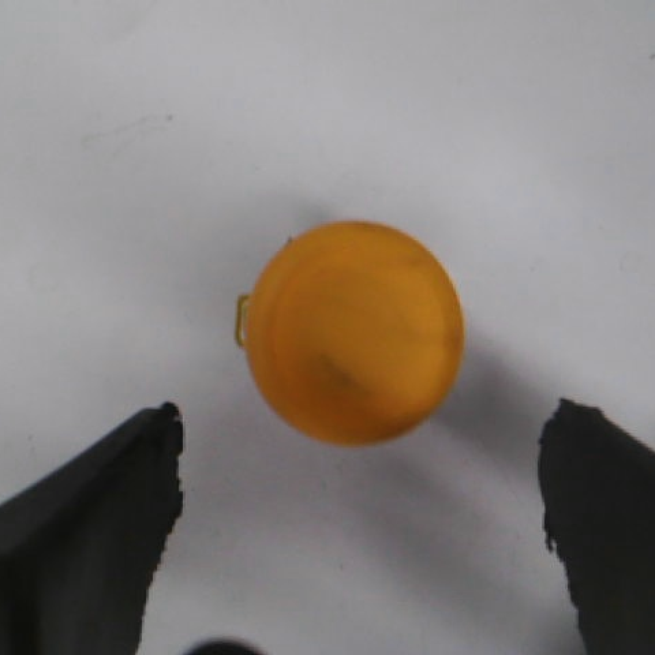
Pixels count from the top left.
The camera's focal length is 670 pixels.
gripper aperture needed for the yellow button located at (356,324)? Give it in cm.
3.8 cm
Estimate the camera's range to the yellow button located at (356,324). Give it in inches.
Depth: 4.5 in.
